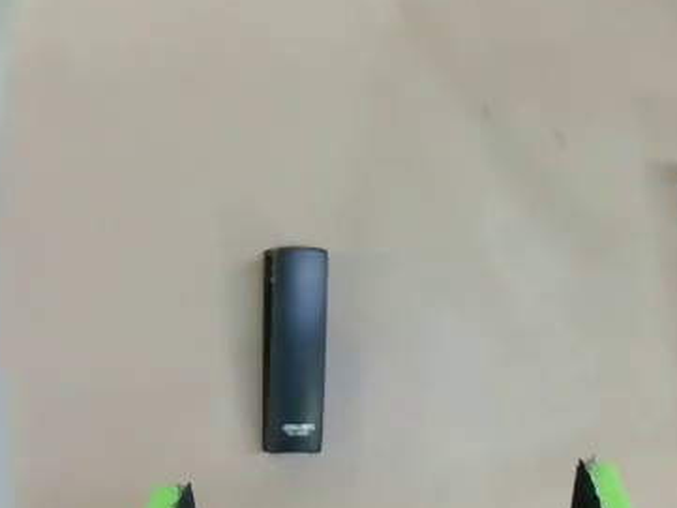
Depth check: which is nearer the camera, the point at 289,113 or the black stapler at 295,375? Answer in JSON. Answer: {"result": "black stapler at 295,375"}
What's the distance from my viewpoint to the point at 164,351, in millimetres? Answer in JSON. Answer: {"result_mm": 381}
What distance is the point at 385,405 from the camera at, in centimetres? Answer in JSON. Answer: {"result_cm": 40.1}
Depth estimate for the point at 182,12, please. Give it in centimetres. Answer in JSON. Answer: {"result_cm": 43.0}
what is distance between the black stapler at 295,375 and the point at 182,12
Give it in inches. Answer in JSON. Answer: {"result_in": 10.0}
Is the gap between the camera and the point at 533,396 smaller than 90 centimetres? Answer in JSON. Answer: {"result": true}
